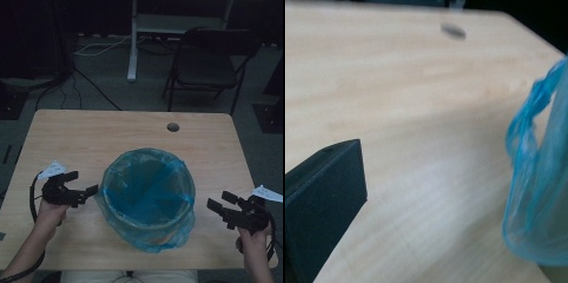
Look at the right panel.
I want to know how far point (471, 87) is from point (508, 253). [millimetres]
225 millimetres

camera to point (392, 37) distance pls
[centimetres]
39.6 centimetres

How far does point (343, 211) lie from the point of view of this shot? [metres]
0.084 metres

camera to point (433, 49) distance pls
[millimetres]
400 millimetres

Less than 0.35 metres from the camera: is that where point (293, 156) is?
yes

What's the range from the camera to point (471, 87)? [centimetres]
34.9 centimetres

